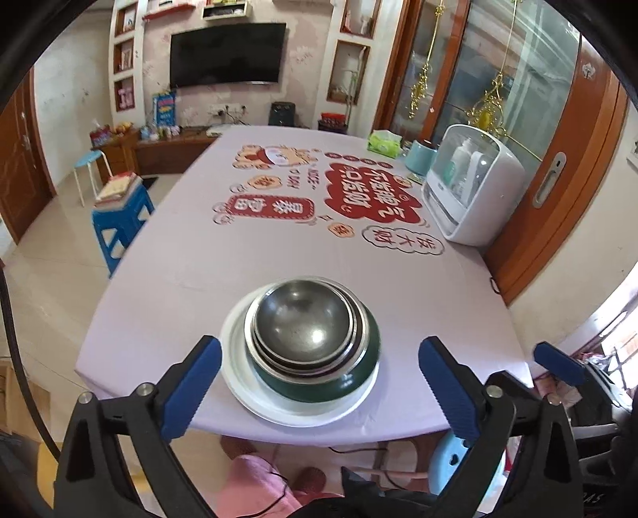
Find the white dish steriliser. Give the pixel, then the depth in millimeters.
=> (475, 187), 464 mm
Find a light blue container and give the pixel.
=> (421, 159)
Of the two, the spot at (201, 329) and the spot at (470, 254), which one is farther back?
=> I'd go with the spot at (470, 254).
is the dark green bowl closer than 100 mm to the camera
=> nope
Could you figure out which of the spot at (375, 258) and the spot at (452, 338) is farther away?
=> The spot at (375, 258) is further.
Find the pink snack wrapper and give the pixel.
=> This photo doesn't show any pink snack wrapper.
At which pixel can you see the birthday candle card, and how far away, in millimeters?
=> This photo doesn't show any birthday candle card.
